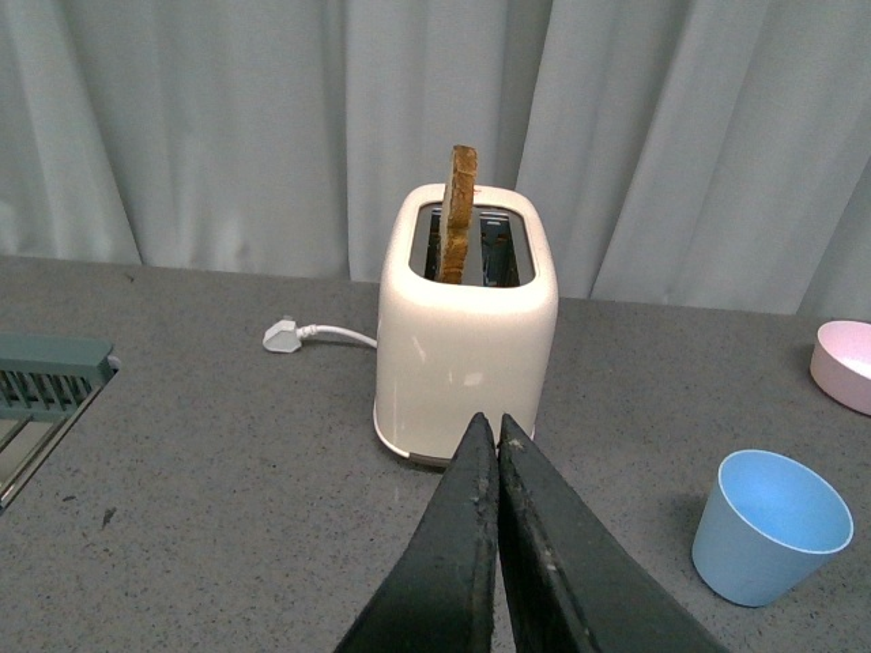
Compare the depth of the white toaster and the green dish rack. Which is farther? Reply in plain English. That would be the green dish rack.
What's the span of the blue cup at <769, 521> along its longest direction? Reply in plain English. close to 10.1 centimeters
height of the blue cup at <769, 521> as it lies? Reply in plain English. It stands 8.4 centimeters high.
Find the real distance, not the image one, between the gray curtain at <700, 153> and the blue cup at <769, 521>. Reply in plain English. roughly 37.5 centimeters
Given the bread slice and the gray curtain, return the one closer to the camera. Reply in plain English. The bread slice is closer to the camera.
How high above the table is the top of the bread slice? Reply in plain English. It reaches 23.7 centimeters.
